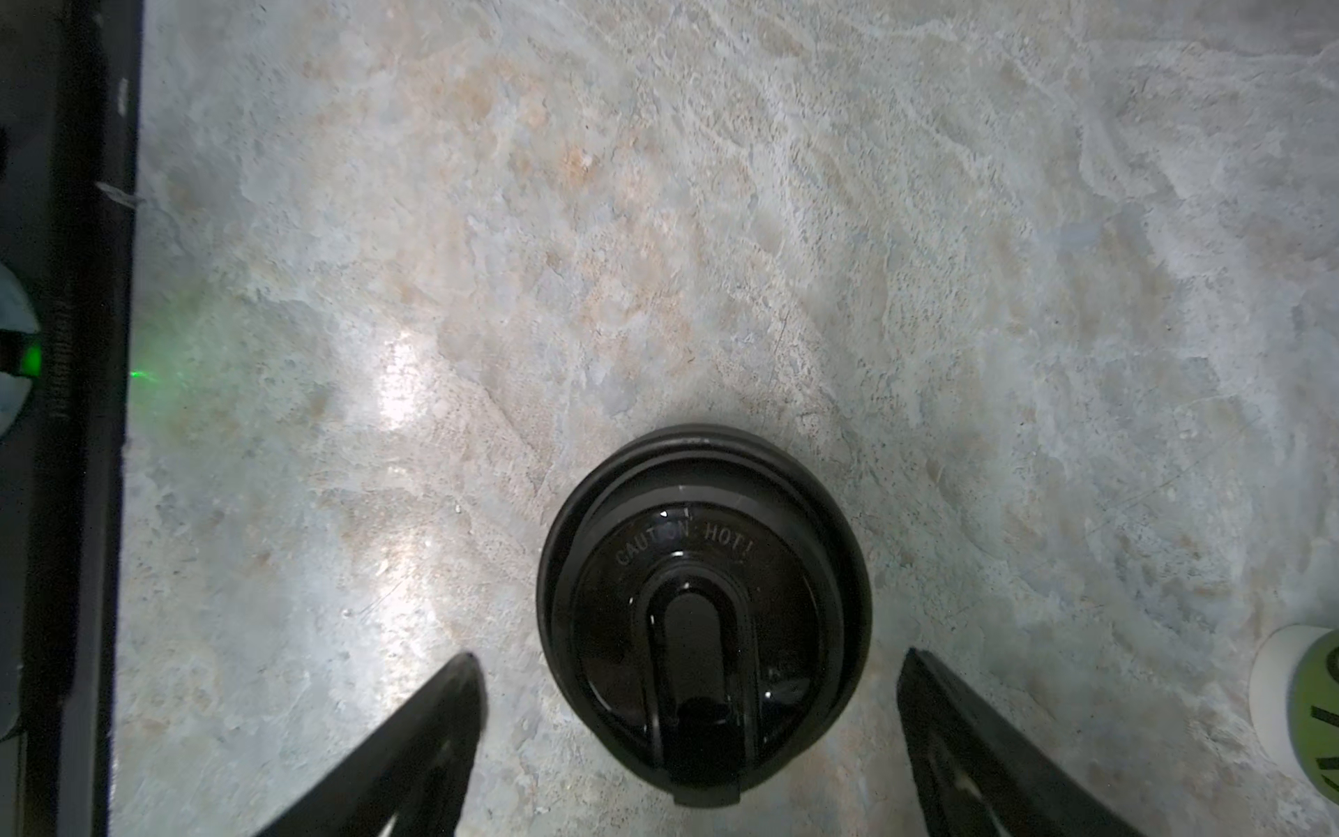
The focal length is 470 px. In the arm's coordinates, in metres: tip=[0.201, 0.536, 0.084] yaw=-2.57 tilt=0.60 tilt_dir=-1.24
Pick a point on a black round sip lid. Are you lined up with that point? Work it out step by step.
Black round sip lid: at (703, 616)
Spot straight below the gripper: (667, 639)
Offset right in the picture ≈ 0.008 m
Offset up in the picture ≈ 0.005 m
Picture right, in the arm's axes = (cos(yaw), sin(yaw)) = (cos(-2.57), sin(-2.57)) = (-0.841, -0.541)
Picture up, in the arm's axes = (-sin(yaw), cos(yaw)) = (0.541, -0.841)
Move = offset right × picture right + offset up × picture up = 0.008 × (-0.841, -0.541) + 0.005 × (0.541, -0.841) = (-0.004, -0.009) m
Target = tip + move = (0.201, 0.536) + (-0.004, -0.009) = (0.197, 0.527) m
Distance to move = √((-0.004)² + (-0.009)²) = 0.010 m
Lined up (within 0.02 m)? 0.010 < 0.02, so yes
